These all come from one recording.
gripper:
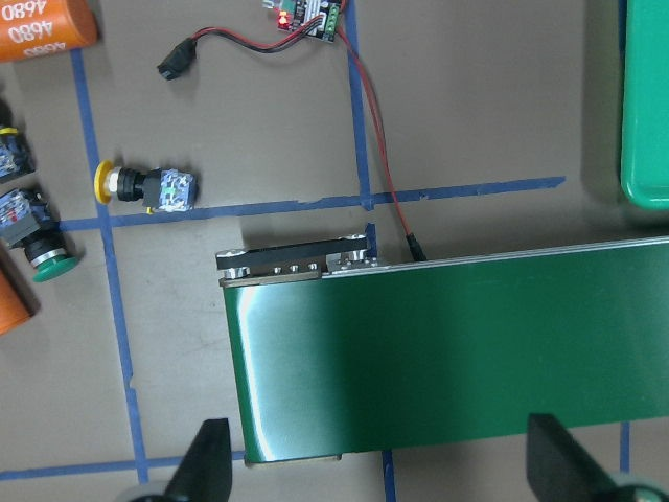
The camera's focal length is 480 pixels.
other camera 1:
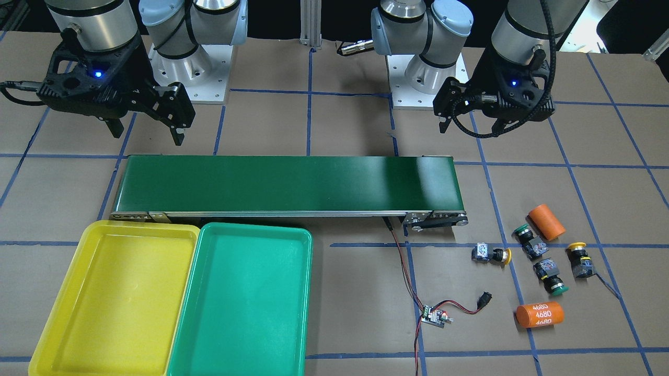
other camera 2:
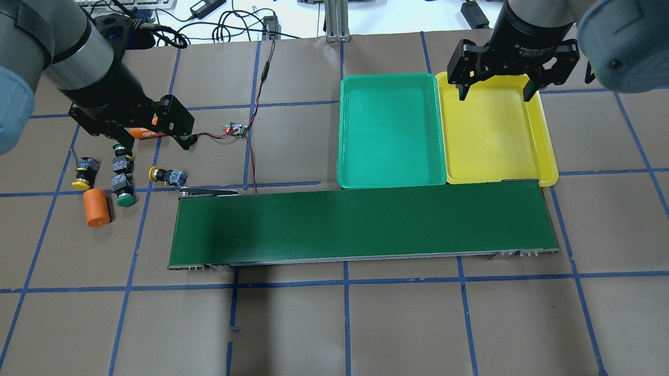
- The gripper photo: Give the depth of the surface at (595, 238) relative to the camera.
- approximately 46.6cm
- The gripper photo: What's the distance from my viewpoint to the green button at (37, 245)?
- approximately 44.5cm
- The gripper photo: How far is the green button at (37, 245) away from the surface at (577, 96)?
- approximately 51.9cm
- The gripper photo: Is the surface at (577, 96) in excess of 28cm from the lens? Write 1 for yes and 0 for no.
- 1
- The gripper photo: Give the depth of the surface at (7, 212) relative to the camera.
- approximately 44.0cm
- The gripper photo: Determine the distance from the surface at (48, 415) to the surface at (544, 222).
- approximately 52.6cm
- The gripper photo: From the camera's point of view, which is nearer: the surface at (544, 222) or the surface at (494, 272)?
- the surface at (494, 272)
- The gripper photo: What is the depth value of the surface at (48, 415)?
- approximately 48.6cm
